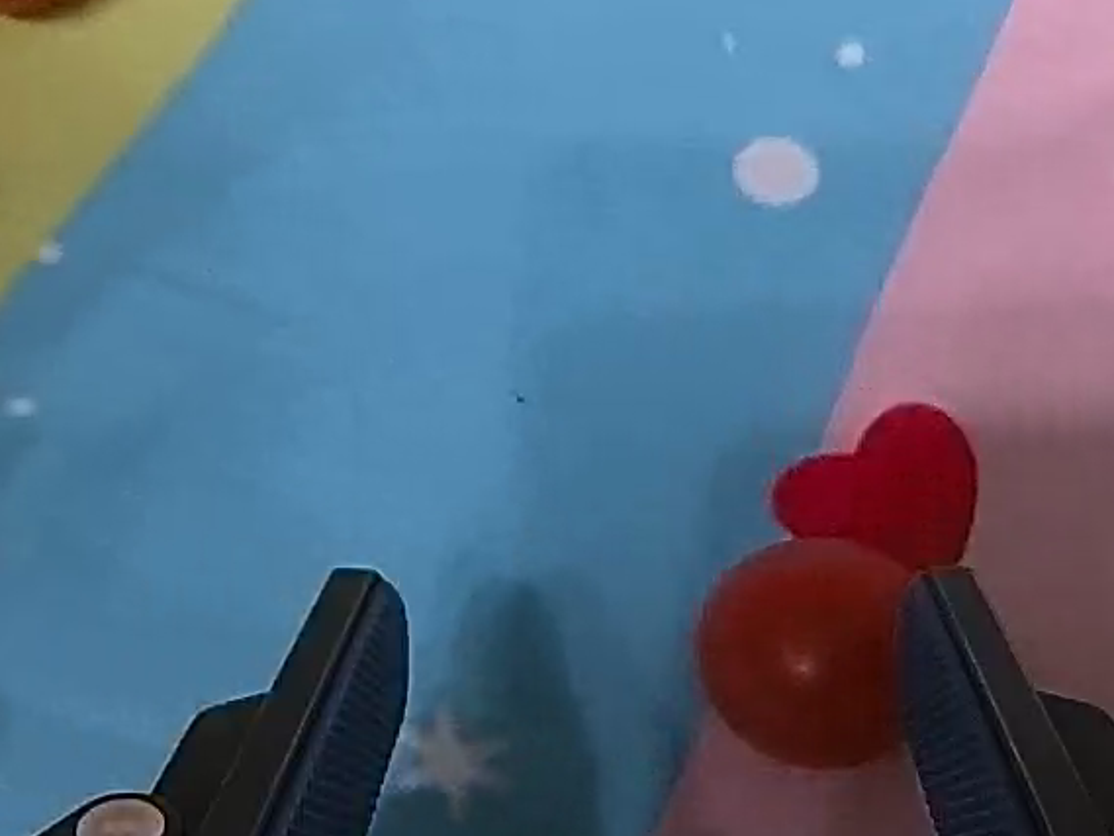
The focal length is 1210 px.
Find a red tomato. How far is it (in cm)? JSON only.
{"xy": [801, 619], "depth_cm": 13.5}
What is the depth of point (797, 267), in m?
0.180
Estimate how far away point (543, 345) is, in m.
0.171
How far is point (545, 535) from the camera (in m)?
0.157
